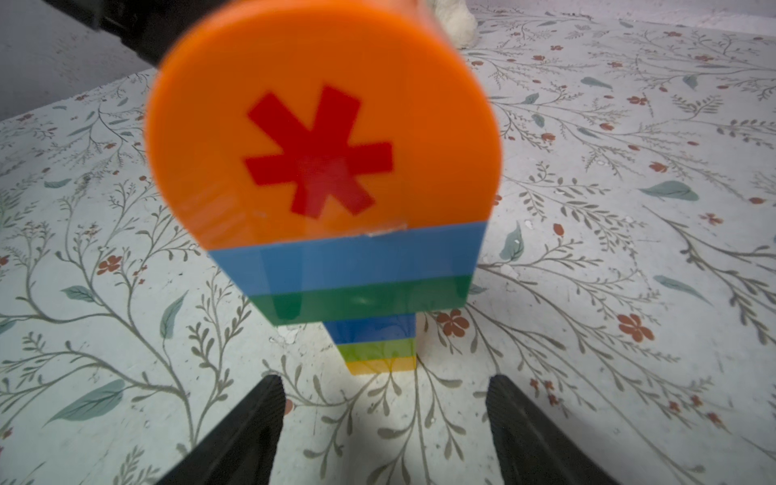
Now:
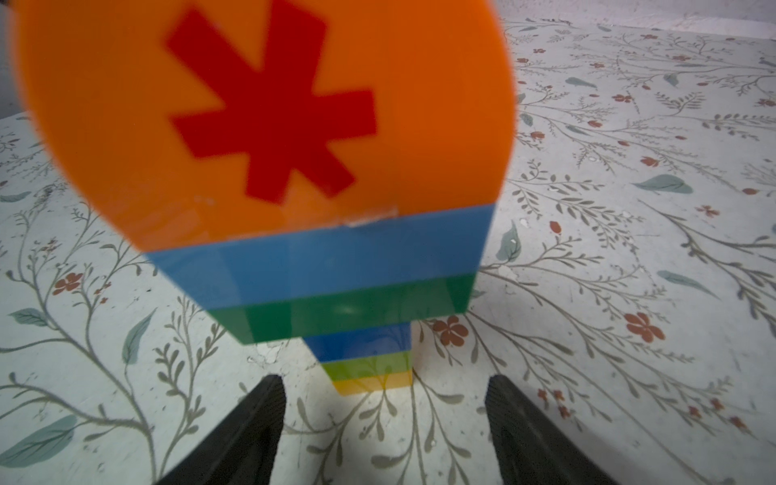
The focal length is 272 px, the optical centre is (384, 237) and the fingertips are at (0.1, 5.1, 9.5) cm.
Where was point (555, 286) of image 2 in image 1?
[553, 285]
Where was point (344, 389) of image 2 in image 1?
[355, 369]
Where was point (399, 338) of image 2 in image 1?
[405, 327]
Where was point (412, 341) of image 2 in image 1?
[416, 330]
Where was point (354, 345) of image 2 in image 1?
[365, 331]
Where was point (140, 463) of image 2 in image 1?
[179, 422]
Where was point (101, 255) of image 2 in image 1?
[137, 240]
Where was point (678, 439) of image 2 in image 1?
[656, 430]
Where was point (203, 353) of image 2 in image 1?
[230, 332]
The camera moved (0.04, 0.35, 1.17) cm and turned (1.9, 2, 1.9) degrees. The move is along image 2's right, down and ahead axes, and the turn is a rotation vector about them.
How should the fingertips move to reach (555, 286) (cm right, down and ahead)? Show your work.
Same point in image 1: (553, 285)
Lens distortion: small
With the camera's turn undone = (553, 285) rotated by (-1.9, -2, -1.9) degrees = (543, 288)
Parallax in x = 543 − 555 = -12 px
Pixels from centre = 543 − 384 = 159 px
Depth = (focal length × move right − pixels from centre × move ahead) / parallax = (272 × 0.04 − 159 × 1.17) / (-12) = (10.88 − 186.03) / (-12) = -175.15 / (-12) = 14.6 cm
Right of the camera = (x − centre x) × depth / focal length = (555 − 384) × 14.6 / 272 = 9.2 cm
Down from the camera = (y − centre y) × depth / focal length = (286 − 237) × 14.6 / 272 = 2.6 cm
From the fingertips = (right, down, depth) − fingertips = (9.2, 2.6, 14.6) − (0.1, 5.1, 9.5) = (9.1, -2.5, 5.1) cm
Between the fingers? no
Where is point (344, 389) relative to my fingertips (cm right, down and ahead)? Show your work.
Same point in image 1: (355, 369)
Lens distortion: small
With the camera's turn undone = (355, 369) rotated by (-1.9, -2, -1.9) degrees = (349, 382)
Parallax in y = 382 − 389 = -7 px, too small to triangulate
Depth by eye ≈ 11.2 cm
Right of the camera ≈ -1.7 cm
Down from the camera ≈ 5.9 cm
From the fingertips = (right, down, depth) − fingertips = (-1.7, 5.9, 11.2) − (0.1, 5.1, 9.5) = (-1.8, 0.8, 1.7) cm
Between the fingers? maybe
